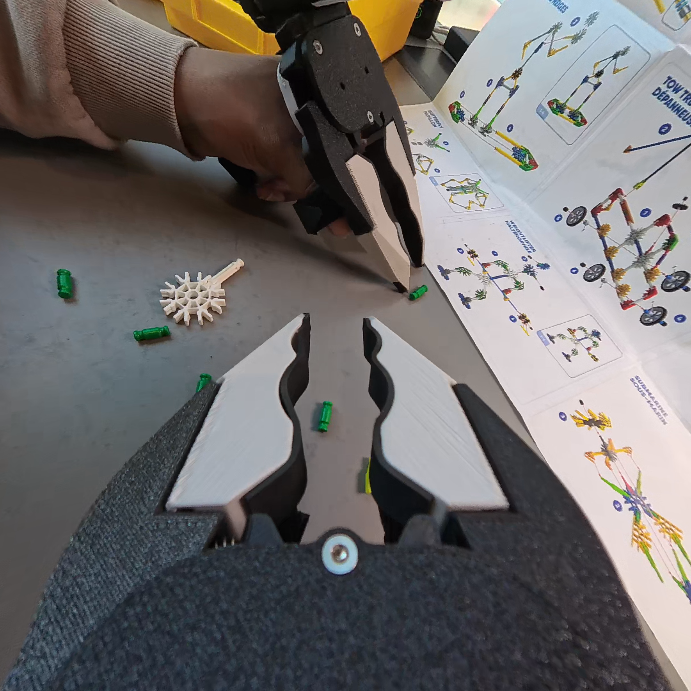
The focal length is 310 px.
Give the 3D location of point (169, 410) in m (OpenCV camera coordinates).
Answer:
(-0.095, 0.035, 0.166)

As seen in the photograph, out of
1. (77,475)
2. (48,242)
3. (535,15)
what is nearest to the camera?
(77,475)

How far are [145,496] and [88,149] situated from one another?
0.295m

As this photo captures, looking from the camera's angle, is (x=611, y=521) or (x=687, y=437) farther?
(x=687, y=437)

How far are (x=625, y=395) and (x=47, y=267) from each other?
42.0 centimetres

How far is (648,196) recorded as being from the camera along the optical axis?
0.871 feet

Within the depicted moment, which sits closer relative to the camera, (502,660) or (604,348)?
(502,660)

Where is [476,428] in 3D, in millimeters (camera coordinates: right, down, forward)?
(33, 21, 81)

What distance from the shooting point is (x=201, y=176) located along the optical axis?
10.04 inches

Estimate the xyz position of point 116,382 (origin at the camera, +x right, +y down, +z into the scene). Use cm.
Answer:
(-12.4, 2.0, 16.6)

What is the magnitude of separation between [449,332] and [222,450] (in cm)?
20.6

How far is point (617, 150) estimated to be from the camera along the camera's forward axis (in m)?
0.272

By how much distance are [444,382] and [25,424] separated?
0.192 meters

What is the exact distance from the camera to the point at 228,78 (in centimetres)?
18.8

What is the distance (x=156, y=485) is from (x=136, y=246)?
0.200m

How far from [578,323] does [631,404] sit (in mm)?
77

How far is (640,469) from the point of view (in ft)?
0.747

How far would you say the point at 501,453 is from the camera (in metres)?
0.074

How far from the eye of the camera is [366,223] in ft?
0.641

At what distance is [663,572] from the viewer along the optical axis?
19.5cm

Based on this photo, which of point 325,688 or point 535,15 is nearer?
point 325,688

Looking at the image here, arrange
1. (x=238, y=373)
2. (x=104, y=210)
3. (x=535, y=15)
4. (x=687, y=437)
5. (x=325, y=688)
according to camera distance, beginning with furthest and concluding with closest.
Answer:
(x=535, y=15) → (x=687, y=437) → (x=104, y=210) → (x=238, y=373) → (x=325, y=688)

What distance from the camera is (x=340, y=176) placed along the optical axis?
0.176m
